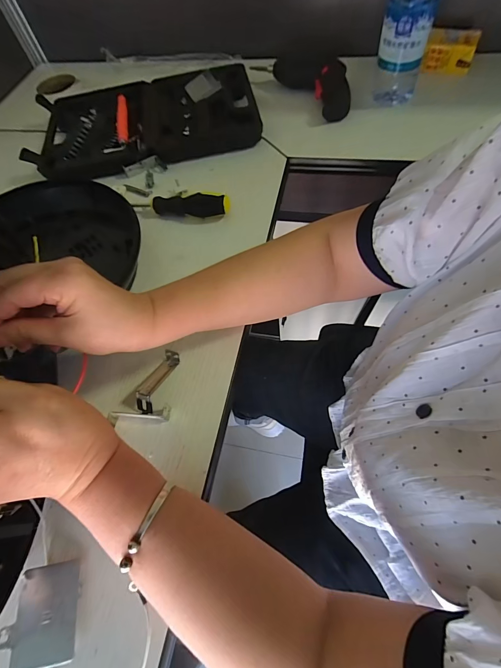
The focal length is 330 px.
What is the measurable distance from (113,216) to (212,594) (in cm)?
43.3

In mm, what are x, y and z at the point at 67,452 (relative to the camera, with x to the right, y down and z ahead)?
(-116, 75, 207)

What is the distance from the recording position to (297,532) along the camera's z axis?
447 millimetres

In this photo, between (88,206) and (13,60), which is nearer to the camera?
(88,206)

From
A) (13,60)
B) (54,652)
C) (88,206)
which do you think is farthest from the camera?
(13,60)

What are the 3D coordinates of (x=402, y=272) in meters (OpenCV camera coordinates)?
(0.129, -0.052, 0.279)

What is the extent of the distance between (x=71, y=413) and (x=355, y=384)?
0.939ft

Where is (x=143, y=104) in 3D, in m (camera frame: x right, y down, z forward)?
(-0.187, -0.401, 0.579)

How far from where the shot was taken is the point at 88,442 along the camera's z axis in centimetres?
21.9

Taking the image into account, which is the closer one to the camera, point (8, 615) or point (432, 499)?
point (432, 499)

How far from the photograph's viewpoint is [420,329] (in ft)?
0.829

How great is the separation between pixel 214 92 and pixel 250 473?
2.980 ft

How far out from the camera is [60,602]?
0.245 metres

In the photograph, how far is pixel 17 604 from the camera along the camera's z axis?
24.5 centimetres

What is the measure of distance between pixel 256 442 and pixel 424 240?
2.820ft

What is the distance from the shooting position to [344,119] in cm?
50.7

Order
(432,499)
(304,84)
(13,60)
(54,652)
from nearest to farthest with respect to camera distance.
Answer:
1. (432,499)
2. (54,652)
3. (304,84)
4. (13,60)

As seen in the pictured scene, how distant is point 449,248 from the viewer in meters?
0.249

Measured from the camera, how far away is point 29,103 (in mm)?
637

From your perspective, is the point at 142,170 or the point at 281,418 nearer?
the point at 142,170

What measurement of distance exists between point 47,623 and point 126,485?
0.411 feet

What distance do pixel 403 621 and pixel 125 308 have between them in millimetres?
269

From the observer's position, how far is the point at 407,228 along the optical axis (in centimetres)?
24.5
